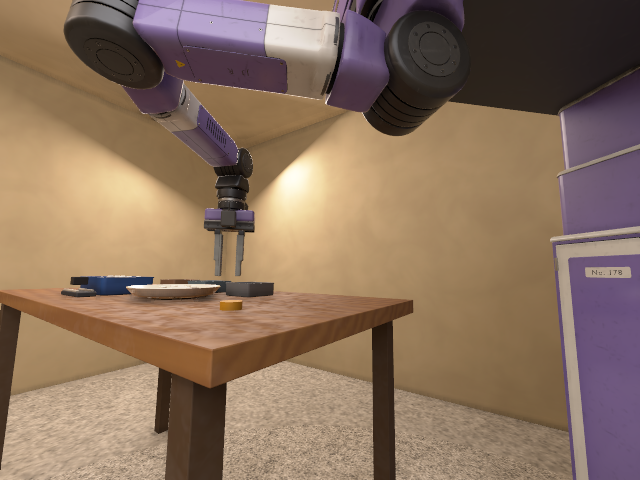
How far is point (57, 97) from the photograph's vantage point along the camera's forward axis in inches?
86.73

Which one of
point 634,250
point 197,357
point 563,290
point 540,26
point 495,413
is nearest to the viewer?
point 197,357

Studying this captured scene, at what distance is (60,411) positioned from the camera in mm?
1709

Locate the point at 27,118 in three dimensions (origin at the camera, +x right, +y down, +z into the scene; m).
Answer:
(-2.159, -0.897, 2.058)

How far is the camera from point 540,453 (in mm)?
1355

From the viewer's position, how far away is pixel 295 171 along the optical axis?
9.520ft

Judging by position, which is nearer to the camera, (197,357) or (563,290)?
(197,357)

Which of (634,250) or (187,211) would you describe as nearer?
(634,250)

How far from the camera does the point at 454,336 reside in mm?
1909

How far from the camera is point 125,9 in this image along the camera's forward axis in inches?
12.38

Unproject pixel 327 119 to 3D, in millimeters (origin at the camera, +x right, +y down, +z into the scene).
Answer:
(73, -1180, 2730)

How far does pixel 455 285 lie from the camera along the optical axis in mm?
1937

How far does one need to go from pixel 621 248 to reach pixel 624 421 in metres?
0.342

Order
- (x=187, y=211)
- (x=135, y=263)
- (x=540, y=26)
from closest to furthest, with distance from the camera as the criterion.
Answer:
(x=540, y=26), (x=135, y=263), (x=187, y=211)

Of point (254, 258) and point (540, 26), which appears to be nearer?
point (540, 26)

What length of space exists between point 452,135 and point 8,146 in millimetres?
3179

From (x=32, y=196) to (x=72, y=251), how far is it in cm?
46.9

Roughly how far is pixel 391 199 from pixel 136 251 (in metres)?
2.359

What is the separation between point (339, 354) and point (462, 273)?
1.207 m

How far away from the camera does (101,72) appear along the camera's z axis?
365 millimetres

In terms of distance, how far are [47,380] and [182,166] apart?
213.6 centimetres

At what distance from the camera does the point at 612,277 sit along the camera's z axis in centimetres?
57.7

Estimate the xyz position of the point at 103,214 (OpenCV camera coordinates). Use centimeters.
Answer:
(-187.0, -22.0, 240.7)
